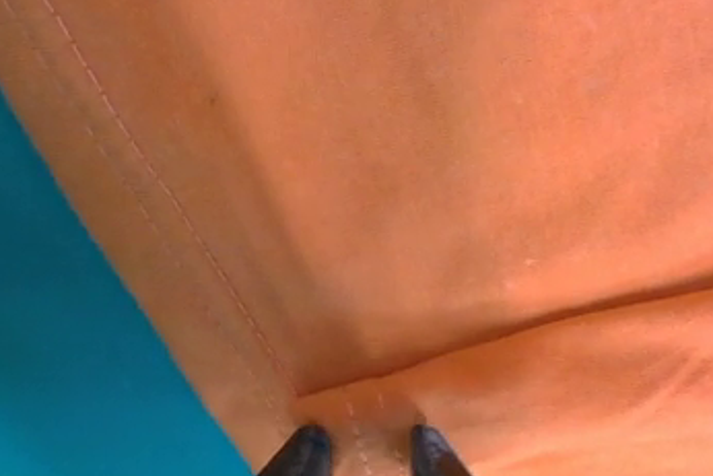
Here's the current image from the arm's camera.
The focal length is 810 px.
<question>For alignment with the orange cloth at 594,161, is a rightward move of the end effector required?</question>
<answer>yes</answer>
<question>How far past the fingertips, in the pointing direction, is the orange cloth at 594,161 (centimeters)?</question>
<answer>2.1 centimeters</answer>
